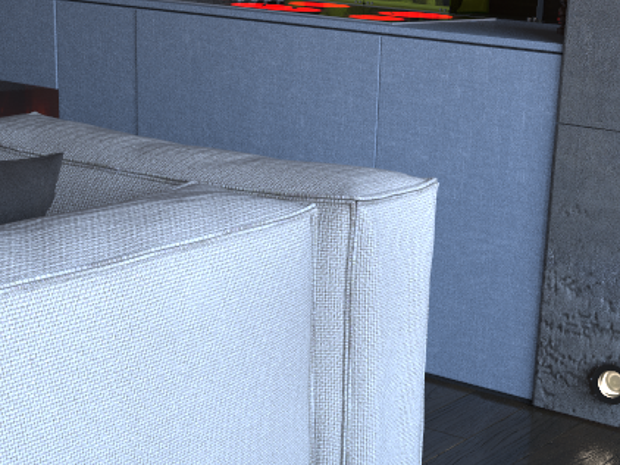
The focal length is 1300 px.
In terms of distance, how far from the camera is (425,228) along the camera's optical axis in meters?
2.24

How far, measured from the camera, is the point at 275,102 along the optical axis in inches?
133

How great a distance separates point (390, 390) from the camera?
2229 millimetres

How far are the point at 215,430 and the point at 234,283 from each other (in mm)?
211

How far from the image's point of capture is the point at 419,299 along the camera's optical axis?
7.37 ft

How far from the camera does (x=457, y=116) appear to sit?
3049 mm

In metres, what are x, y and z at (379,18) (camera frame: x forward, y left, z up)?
(3.33, -0.18, 0.53)

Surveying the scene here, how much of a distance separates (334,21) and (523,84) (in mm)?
539

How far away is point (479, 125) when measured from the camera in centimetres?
302

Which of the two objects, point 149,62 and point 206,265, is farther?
point 149,62

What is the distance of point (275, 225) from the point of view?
1969 mm

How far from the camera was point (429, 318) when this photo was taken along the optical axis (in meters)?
3.18

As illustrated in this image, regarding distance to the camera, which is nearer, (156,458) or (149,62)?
(156,458)

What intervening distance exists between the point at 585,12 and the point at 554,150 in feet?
1.00

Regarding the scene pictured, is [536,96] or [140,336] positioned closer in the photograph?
[140,336]

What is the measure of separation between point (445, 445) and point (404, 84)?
0.88 meters

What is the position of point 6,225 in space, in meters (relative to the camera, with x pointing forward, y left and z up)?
(1.79, 0.40, 0.01)

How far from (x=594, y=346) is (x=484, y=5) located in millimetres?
3647

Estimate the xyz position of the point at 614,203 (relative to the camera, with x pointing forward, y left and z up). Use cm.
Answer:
(283, -67, 6)

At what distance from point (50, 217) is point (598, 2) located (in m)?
1.44

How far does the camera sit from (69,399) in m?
1.63

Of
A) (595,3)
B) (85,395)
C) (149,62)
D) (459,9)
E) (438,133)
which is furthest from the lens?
(459,9)

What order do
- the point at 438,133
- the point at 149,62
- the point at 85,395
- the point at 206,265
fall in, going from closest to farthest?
the point at 85,395 < the point at 206,265 < the point at 438,133 < the point at 149,62
